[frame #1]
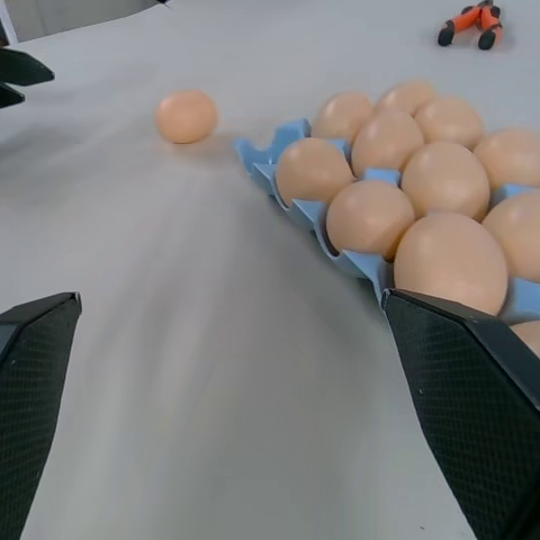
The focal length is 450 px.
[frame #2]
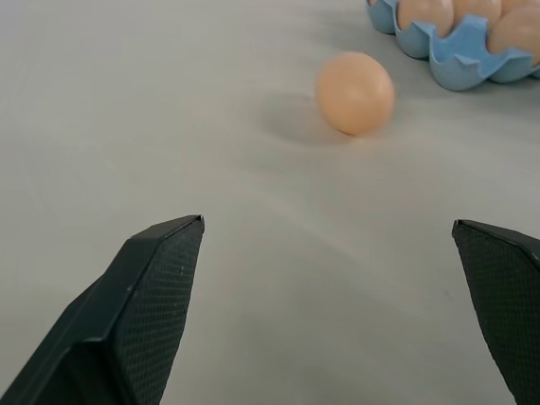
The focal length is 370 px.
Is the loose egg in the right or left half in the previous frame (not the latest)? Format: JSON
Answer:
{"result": "left"}
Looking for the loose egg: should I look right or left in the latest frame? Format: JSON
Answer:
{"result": "right"}
